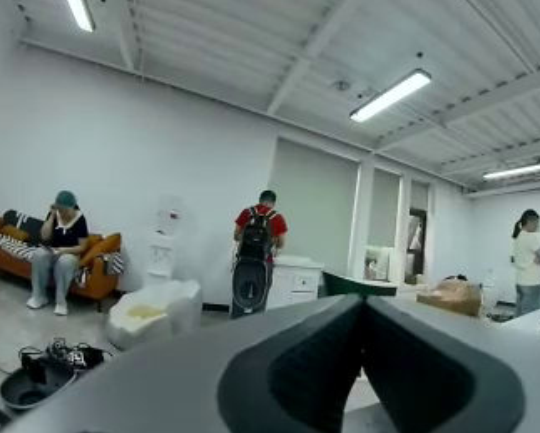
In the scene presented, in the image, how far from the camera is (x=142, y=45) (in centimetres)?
265.9

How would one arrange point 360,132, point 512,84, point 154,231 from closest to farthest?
1. point 512,84
2. point 154,231
3. point 360,132

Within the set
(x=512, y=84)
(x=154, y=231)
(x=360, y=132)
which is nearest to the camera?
(x=512, y=84)

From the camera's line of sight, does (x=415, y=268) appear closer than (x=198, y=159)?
No

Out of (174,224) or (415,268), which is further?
(415,268)

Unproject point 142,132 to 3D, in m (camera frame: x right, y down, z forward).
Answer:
(-1.676, -1.002, 3.213)

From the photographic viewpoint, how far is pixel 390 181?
13.631 ft

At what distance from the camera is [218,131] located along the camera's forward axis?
3.442m

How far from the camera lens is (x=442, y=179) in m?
3.936

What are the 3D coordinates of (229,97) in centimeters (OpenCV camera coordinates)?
(-59.5, -153.0, 323.1)

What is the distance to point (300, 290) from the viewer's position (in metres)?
3.136

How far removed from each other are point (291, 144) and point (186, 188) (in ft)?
5.201

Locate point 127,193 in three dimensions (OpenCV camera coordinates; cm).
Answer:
(-176.6, -24.4, 317.2)

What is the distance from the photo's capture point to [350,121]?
3.373 metres

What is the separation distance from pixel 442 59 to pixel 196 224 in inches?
132.54

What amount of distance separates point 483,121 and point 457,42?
1.510 metres

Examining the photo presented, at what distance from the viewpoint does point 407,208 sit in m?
4.028

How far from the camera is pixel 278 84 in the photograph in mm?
2913

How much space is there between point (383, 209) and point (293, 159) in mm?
1844

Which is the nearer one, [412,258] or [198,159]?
[198,159]

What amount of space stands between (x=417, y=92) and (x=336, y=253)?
8.659 feet

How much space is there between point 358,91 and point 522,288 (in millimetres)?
2973

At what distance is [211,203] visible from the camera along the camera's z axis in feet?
11.249
